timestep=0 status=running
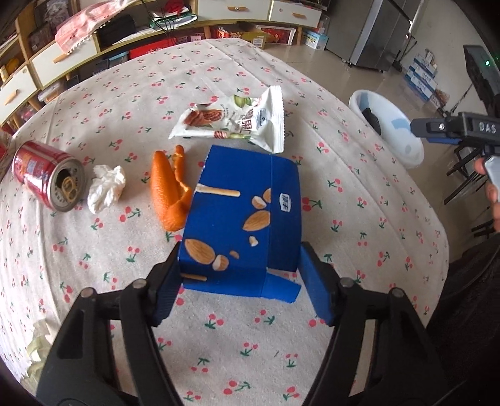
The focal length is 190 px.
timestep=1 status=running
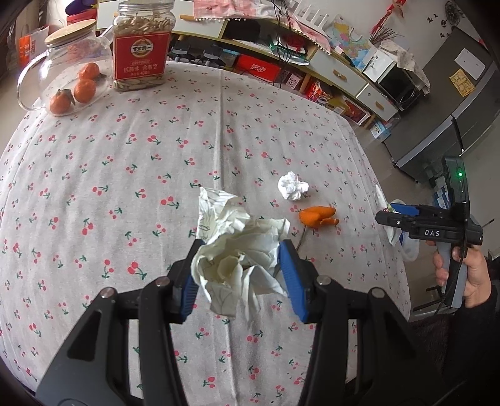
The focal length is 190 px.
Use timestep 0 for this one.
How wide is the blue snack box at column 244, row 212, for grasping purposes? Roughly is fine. About 7 centimetres.
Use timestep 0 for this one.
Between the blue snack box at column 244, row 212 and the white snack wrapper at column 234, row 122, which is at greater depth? It would be the white snack wrapper.
